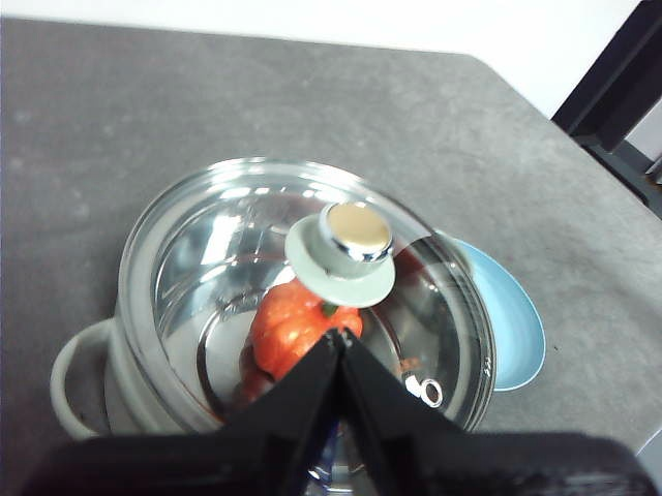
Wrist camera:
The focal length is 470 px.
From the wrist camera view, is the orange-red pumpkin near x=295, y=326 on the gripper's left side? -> yes
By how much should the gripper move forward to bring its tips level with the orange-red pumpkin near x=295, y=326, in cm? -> 16.2
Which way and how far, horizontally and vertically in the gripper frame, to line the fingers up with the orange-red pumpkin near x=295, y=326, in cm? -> 2.9 to the left / 8.7 down
